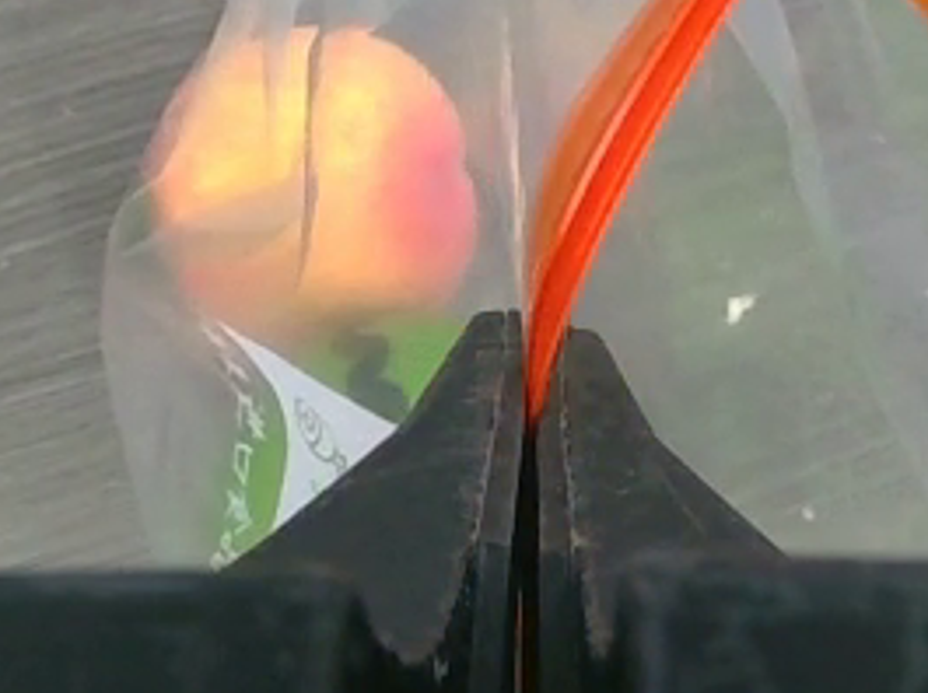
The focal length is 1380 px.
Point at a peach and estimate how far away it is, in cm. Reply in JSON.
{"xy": [376, 159], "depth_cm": 36.5}
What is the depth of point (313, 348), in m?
0.348
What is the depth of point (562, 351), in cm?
13.2
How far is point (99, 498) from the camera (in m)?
0.353
